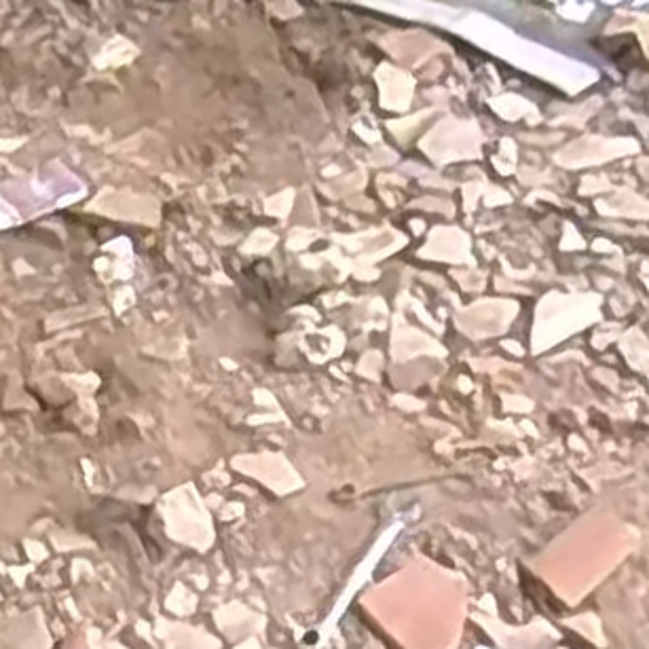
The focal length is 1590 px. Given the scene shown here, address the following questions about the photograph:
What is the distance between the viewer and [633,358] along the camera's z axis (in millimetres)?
1363

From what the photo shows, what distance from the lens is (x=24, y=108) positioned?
1.651 meters

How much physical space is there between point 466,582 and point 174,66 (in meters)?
0.786

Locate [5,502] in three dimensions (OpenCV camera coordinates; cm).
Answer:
(-25.0, 13.9, 123.8)

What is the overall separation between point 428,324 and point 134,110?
46.8 cm

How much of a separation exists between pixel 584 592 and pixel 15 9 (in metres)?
1.000

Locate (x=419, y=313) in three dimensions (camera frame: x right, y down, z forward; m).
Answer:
(0.084, -0.009, 1.406)

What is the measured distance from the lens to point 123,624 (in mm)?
1131

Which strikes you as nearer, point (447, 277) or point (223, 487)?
point (223, 487)

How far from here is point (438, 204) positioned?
151.1 cm

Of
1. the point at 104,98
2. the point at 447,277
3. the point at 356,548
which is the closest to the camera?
the point at 356,548

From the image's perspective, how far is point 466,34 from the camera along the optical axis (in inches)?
67.69

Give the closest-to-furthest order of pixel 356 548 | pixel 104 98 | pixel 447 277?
pixel 356 548 < pixel 447 277 < pixel 104 98

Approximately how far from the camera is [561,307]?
4.638 ft

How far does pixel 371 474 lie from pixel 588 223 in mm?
383

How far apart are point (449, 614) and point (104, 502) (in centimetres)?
27.5

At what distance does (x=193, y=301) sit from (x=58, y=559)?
32.3 cm

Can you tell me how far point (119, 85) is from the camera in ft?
5.557

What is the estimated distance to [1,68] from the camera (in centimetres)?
169.5

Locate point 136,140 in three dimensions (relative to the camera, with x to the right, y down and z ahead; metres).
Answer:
(-0.196, -0.191, 1.655)

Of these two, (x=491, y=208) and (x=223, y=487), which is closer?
(x=223, y=487)

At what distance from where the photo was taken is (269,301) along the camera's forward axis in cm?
142.0

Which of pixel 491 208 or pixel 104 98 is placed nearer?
pixel 491 208
